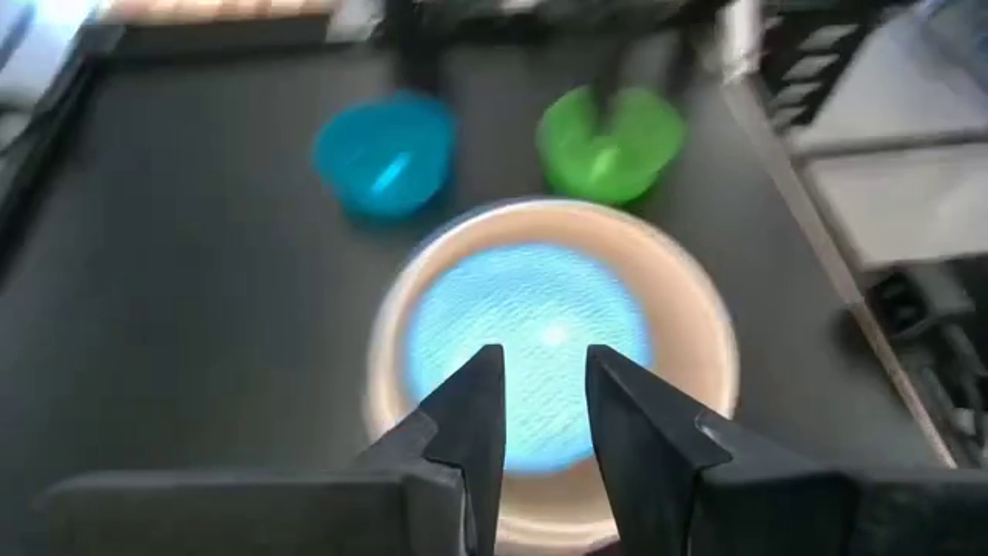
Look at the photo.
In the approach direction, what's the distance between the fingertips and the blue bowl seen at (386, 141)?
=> Approx. 14.8 in
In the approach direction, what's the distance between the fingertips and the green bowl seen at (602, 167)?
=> Approx. 12.9 in
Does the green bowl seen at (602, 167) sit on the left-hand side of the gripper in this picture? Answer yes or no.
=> No
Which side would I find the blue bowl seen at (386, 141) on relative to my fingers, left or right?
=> Left
